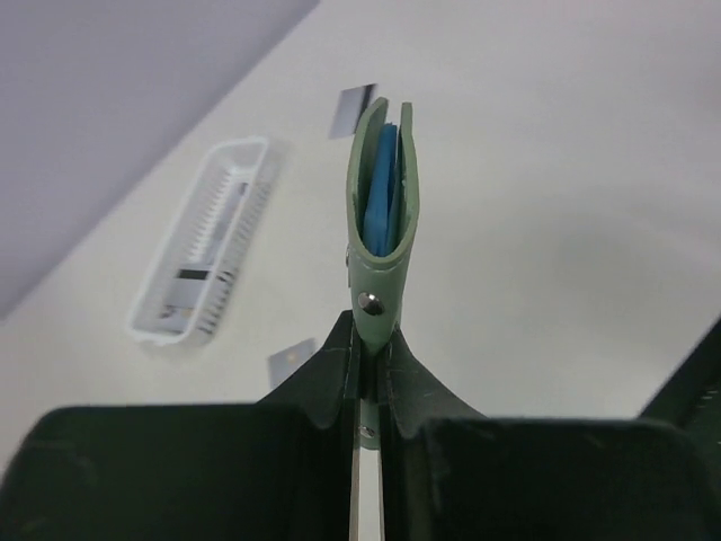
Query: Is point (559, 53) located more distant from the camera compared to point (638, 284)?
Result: yes
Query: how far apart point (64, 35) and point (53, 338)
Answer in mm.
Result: 397 millimetres
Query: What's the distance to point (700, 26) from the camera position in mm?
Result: 418 millimetres
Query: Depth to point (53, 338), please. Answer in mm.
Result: 596 millimetres
